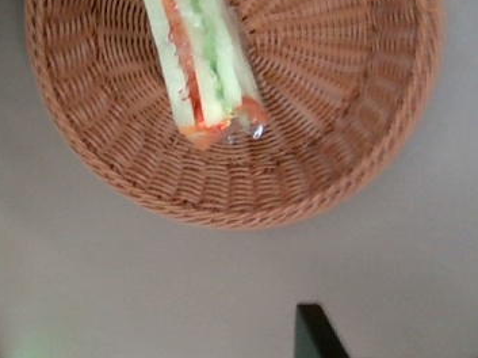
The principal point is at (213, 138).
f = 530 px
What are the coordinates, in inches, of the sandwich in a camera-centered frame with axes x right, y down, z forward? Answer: -0.4, -2.5, 13.5
